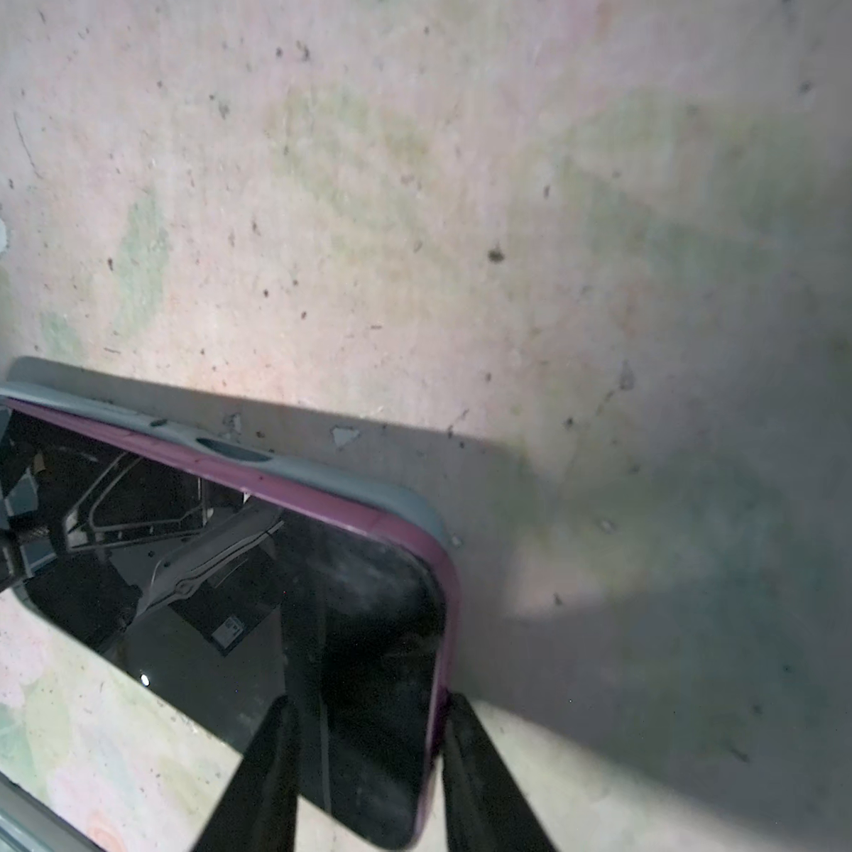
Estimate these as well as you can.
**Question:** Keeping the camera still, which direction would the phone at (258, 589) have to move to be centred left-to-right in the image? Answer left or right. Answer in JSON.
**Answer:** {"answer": "right"}

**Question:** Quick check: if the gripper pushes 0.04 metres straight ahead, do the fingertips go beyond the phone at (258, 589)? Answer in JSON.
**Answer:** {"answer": true}

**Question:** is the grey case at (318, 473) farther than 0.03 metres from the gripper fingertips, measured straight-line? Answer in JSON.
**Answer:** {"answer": true}

